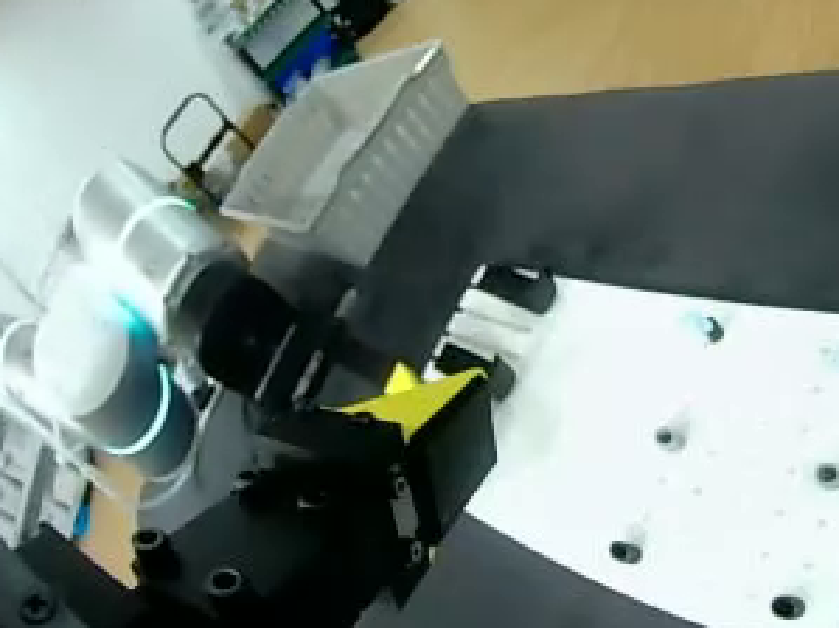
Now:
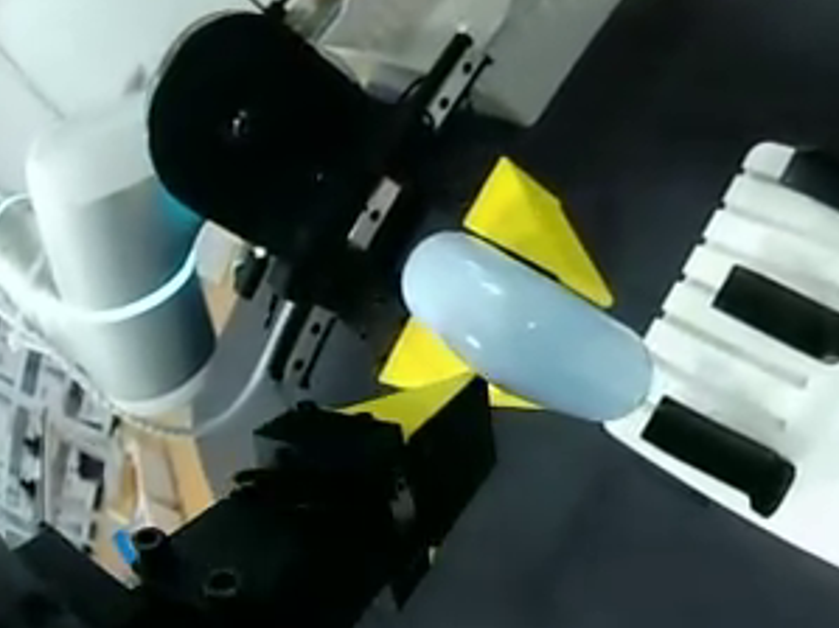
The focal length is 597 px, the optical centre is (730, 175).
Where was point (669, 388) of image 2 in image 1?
hidden
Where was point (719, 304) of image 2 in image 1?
[440, 367]
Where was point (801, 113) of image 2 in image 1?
[516, 243]
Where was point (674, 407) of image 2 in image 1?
hidden
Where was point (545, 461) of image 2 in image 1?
hidden
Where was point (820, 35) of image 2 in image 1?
[537, 184]
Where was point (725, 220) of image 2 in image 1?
[462, 319]
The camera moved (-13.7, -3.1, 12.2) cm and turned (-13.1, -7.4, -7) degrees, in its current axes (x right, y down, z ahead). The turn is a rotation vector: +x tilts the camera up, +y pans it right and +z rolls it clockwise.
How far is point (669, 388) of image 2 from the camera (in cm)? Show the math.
In image 1: hidden, so can't triangulate
Depth ≈ 24.8 cm
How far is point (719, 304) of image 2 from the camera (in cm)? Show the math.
In image 1: (440, 367)
Lens distortion: too large to triangulate
Depth ≈ 23.4 cm
